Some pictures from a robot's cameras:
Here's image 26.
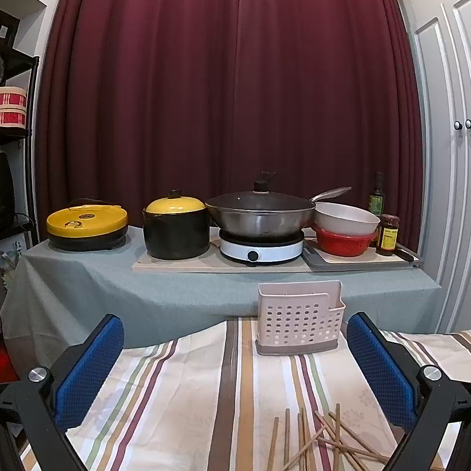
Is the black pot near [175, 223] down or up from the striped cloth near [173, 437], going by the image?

up

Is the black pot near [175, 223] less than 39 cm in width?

yes

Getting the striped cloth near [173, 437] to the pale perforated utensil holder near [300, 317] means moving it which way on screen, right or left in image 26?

right

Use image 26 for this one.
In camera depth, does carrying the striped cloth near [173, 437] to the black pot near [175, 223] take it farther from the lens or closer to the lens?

farther

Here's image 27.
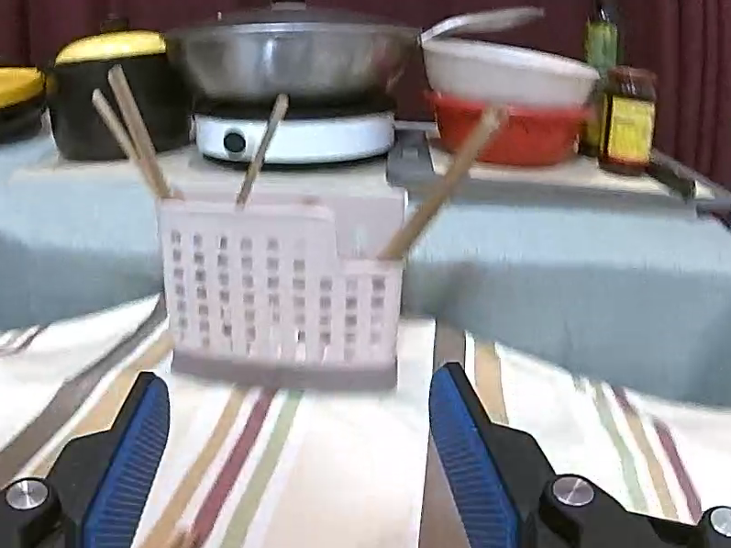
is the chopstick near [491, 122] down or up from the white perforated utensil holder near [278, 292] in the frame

up

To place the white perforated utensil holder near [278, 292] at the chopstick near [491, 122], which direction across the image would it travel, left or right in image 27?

right

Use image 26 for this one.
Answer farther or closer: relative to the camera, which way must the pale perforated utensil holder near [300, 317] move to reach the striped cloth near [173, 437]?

closer

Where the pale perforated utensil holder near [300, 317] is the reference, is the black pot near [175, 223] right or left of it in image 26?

left

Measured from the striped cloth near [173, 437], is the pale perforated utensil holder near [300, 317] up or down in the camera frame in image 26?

up

